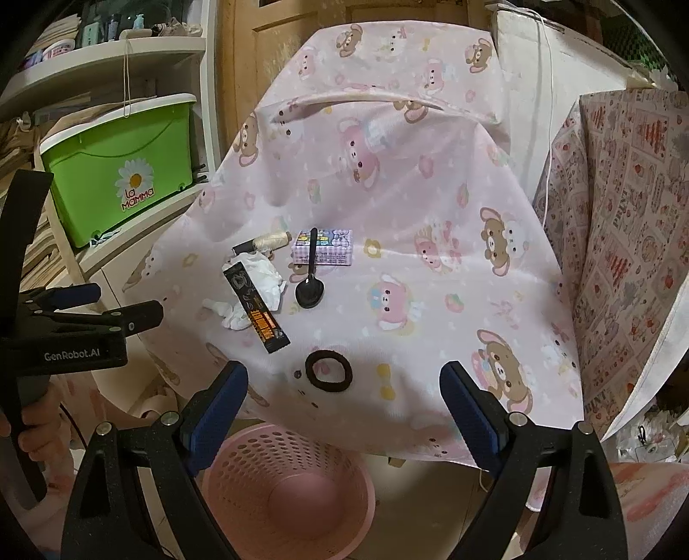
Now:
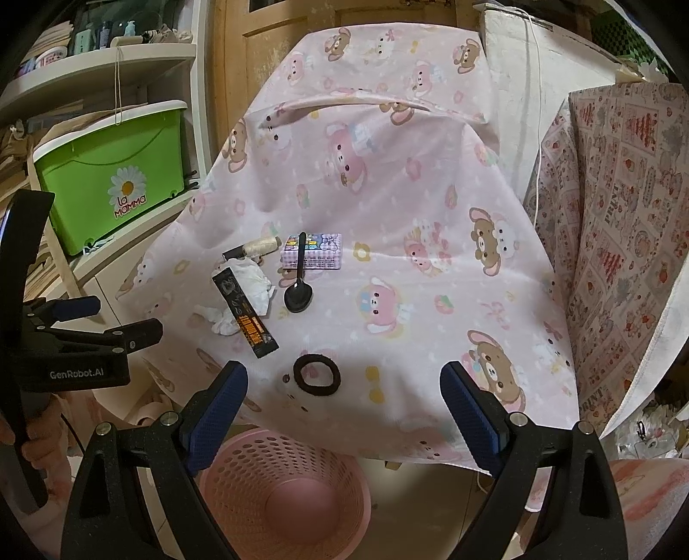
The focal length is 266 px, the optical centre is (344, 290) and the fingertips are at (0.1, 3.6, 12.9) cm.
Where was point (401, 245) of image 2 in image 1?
[412, 242]
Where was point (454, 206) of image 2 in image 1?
[466, 205]
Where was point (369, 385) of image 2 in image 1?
[380, 382]
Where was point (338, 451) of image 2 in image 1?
[345, 447]
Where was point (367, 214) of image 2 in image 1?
[379, 211]
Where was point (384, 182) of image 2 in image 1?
[397, 178]
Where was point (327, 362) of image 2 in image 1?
[339, 358]
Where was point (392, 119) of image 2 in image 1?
[406, 116]
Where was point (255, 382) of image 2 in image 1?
[264, 377]
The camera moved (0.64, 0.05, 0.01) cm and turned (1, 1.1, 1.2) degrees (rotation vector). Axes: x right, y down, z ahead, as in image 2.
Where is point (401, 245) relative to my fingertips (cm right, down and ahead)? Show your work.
In image 1: (412, 242)
Lens distortion: small
With the camera's turn undone = (412, 242) rotated by (-1, -1.1, -1.2) degrees = (405, 246)
Shift in x = 405 - 401 = 4 px, too small to triangulate
Estimated depth ~ 34.0 cm
Right of the camera ~ 7.6 cm
Down from the camera ~ -6.0 cm
Offset = (right, down, depth) - fingertips = (7.6, -6.0, 34.0) - (0.1, 3.6, 12.9) = (7.5, -9.6, 21.1) cm
Would the fingertips close on that exact spot? no
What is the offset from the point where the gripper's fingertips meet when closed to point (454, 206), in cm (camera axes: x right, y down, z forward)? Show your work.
In image 1: (466, 205)
Lens distortion: too large to triangulate
Estimated depth ~ 30.8 cm
Right of the camera ~ 14.2 cm
Down from the camera ~ -10.8 cm
Offset = (right, down, depth) - fingertips = (14.2, -10.8, 30.8) - (0.1, 3.6, 12.9) = (14.1, -14.4, 17.9) cm
Would the fingertips close on that exact spot? no
